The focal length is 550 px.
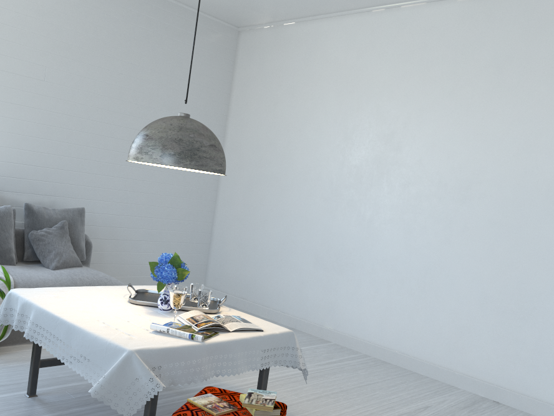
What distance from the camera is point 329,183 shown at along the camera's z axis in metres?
6.29

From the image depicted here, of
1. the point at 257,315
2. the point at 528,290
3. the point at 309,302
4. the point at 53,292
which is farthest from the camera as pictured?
the point at 257,315

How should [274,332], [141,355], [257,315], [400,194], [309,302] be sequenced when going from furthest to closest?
[257,315]
[309,302]
[400,194]
[274,332]
[141,355]

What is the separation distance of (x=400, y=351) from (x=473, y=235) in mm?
1380

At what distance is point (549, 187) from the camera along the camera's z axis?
464cm

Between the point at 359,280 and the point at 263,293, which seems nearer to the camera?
the point at 359,280

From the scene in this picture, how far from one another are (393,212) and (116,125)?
10.9 feet

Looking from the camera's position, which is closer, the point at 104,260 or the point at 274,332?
the point at 274,332

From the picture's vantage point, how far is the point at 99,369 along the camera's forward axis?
2.68m

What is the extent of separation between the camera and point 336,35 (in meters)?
6.40

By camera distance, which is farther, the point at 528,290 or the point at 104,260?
the point at 104,260

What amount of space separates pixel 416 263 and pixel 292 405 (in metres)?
2.09

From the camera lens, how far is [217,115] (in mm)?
7519

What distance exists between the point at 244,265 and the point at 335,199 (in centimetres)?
165

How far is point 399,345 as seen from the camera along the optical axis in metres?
5.50

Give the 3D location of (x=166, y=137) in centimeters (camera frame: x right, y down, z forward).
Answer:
(-61, -39, 309)

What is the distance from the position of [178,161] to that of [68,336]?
108 centimetres

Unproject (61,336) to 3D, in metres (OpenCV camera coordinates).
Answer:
(-1.13, 0.68, 2.92)

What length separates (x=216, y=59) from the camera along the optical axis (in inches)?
291

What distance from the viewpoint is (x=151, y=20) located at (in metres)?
6.66

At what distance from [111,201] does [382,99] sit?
3315mm

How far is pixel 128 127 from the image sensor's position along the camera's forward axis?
21.7 ft

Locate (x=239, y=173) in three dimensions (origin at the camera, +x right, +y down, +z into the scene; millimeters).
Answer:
(-491, -449, 7357)
